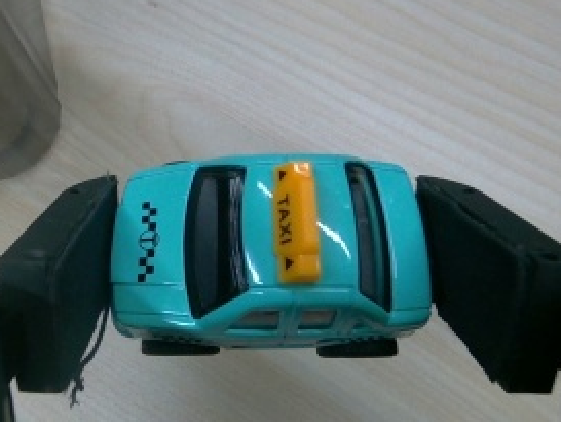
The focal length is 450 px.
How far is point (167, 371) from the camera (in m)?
0.17
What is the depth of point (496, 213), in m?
0.07
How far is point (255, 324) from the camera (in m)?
0.07
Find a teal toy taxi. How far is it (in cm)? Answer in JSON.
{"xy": [268, 256], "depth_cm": 6.9}
